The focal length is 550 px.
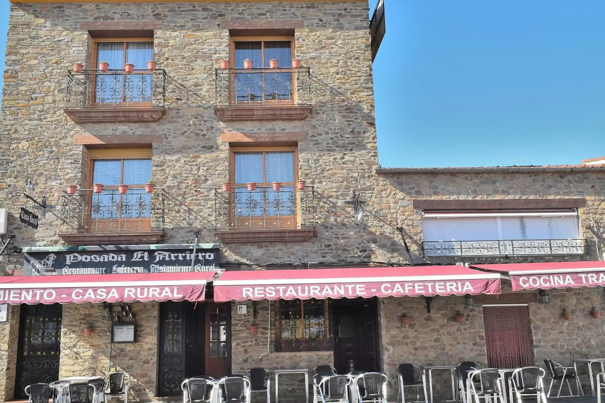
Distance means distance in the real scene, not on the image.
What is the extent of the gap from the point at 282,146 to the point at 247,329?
4.66 m

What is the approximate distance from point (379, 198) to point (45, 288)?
305 inches

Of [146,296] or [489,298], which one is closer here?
[146,296]

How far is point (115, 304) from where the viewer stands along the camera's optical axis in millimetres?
12909

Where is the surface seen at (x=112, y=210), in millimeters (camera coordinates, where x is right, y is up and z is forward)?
(-4693, -220, 13536)

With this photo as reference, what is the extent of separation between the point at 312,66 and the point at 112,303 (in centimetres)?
779

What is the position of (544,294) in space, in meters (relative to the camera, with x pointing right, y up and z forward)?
(5.75, -2.21, 13.15)

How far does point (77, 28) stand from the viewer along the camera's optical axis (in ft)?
47.2

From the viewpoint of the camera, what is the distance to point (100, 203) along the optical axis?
535 inches

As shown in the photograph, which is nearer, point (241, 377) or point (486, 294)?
point (241, 377)

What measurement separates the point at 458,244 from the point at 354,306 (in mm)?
2990

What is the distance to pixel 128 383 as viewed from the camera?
490 inches

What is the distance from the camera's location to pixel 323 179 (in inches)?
542

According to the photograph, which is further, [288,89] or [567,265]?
[288,89]

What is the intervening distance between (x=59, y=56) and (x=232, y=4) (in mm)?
4720

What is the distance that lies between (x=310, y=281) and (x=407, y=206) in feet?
13.7

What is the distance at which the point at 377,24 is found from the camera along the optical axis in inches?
635

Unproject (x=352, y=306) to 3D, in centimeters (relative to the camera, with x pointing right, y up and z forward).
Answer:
(124, -261, 1369)

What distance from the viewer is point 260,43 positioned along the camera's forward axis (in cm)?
1497

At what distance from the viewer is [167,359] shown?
13.1m

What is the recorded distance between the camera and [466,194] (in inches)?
543
